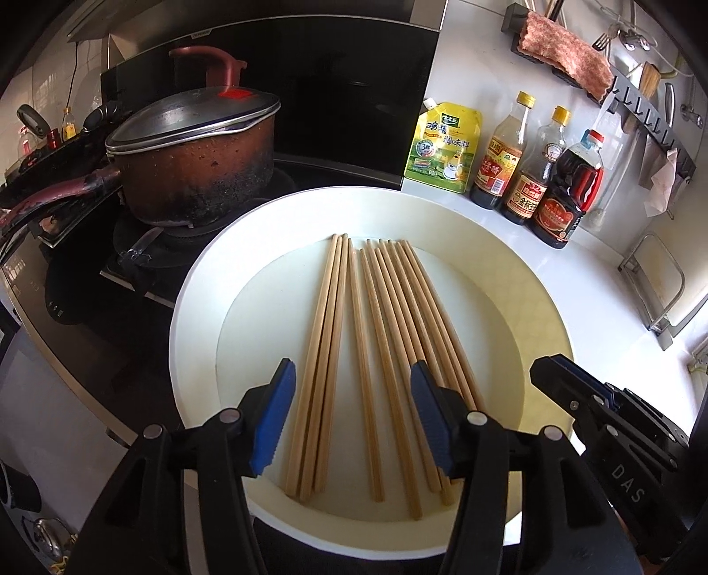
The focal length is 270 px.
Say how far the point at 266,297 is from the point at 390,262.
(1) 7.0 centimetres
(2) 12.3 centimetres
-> (2)
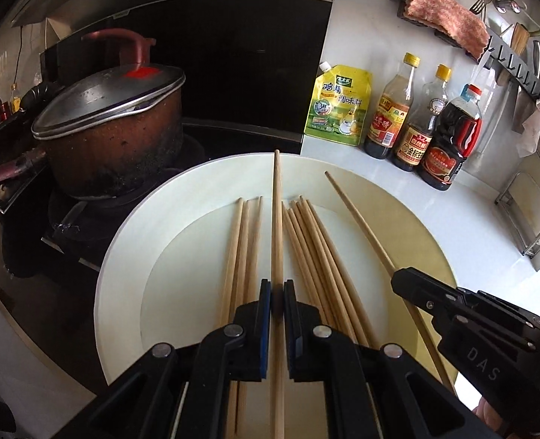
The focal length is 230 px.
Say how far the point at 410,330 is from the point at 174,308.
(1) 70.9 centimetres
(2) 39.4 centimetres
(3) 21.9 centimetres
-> (3)
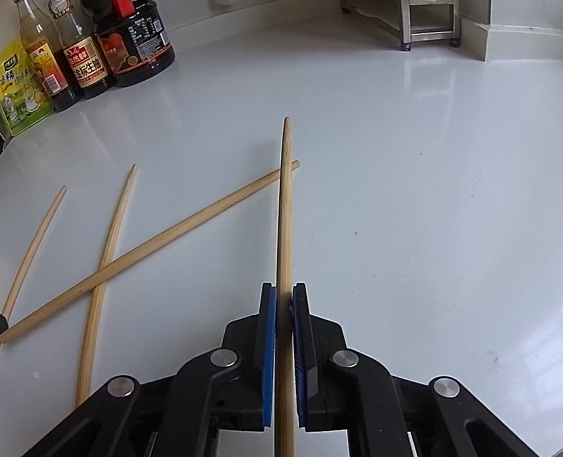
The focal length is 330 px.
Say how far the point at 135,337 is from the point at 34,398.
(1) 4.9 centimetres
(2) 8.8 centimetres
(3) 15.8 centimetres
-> (2)
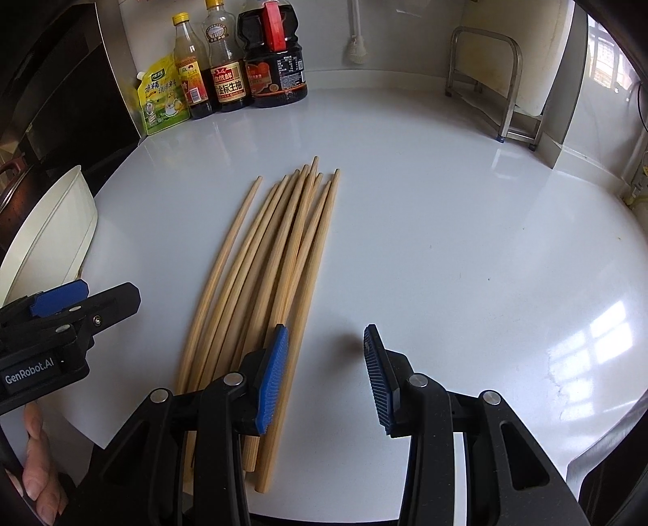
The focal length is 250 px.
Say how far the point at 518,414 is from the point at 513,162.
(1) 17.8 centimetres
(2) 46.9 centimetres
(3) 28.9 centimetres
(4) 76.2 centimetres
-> (3)
